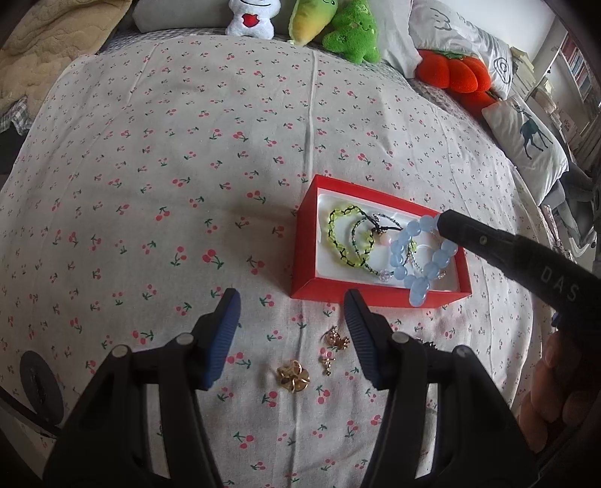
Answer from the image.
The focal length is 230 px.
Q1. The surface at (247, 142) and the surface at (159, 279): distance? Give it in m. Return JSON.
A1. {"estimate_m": 0.173}

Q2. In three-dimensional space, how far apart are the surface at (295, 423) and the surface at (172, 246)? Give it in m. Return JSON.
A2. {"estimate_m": 0.178}

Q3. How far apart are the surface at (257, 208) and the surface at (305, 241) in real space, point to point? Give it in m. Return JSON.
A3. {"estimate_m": 0.063}

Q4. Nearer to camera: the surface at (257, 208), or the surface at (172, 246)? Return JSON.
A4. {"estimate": "surface at (172, 246)"}

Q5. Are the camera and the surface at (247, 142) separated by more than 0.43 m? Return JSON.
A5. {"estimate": false}

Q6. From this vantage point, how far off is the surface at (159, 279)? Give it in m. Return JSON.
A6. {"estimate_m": 0.164}

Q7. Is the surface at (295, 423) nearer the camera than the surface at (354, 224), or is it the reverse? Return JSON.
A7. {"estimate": "surface at (295, 423)"}

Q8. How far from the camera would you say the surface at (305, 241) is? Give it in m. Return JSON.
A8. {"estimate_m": 0.179}

